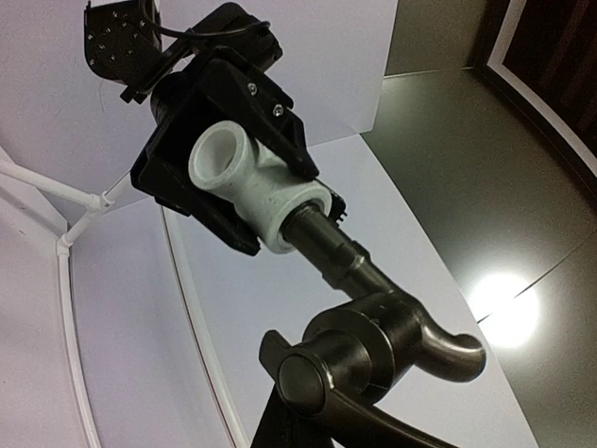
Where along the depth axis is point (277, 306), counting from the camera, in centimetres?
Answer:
About 72.4 centimetres from the camera.
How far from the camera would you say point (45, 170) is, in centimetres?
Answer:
It's about 61.8 centimetres away.
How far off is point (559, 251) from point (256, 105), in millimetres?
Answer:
It's about 1148 millimetres.
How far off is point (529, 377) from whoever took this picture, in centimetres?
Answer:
Close to 64.3 centimetres.
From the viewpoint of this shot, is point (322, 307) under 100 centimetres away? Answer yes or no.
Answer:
yes
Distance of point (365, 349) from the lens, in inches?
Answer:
Somewhere near 3.2 inches.
